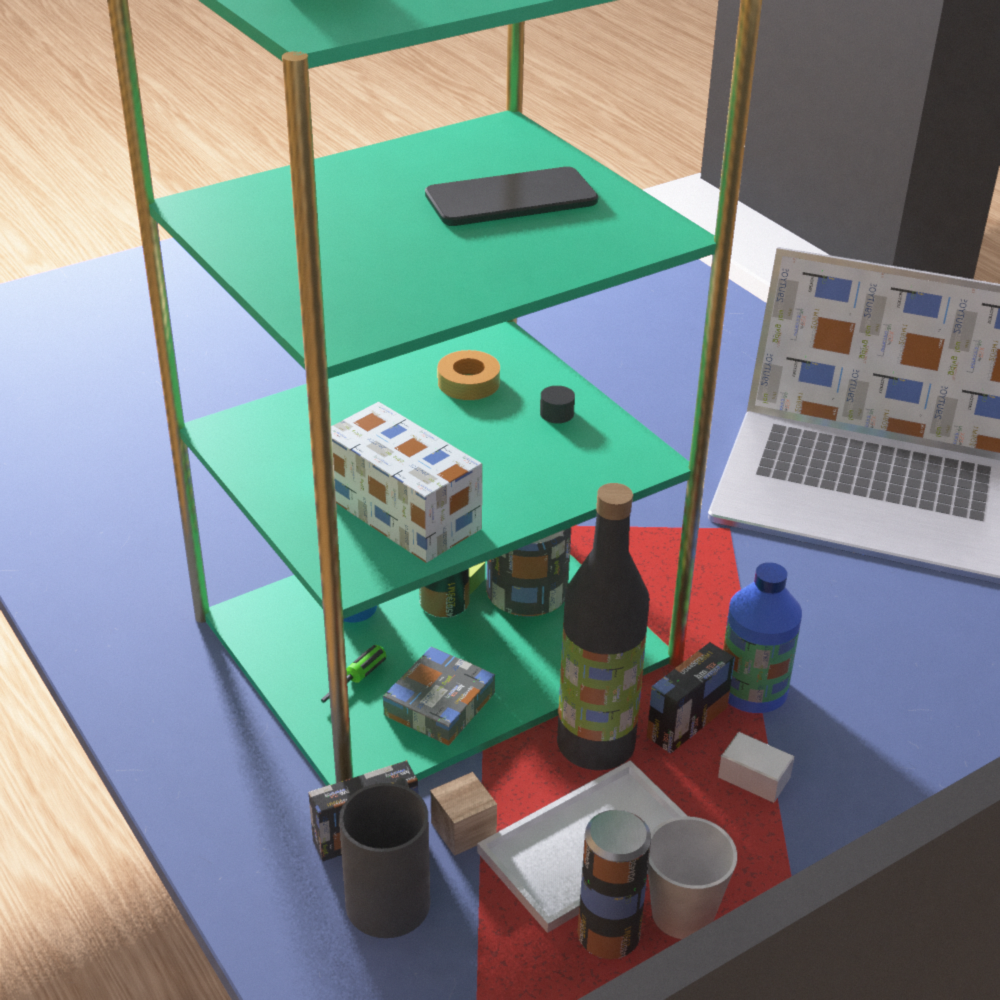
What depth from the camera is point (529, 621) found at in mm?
1602

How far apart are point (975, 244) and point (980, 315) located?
1.41 meters

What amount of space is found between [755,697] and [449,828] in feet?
1.13

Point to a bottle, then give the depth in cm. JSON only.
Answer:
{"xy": [603, 643], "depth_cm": 135.3}

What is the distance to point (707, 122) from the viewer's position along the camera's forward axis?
3340mm

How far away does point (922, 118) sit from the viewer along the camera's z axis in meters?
2.82

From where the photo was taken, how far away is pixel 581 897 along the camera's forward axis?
1263mm

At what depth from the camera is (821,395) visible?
188.5 cm

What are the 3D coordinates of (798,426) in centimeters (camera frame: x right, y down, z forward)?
(36.9, -9.1, 189.3)

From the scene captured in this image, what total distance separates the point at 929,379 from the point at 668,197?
1599mm

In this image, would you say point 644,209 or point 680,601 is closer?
point 644,209

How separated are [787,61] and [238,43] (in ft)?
7.71

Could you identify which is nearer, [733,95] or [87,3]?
[733,95]

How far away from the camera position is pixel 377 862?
4.063 ft

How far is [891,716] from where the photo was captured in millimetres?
1516

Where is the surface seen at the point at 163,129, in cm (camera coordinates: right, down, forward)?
(-95.3, -104.9, 433.6)

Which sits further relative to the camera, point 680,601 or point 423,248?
point 680,601

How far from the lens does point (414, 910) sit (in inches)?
50.82
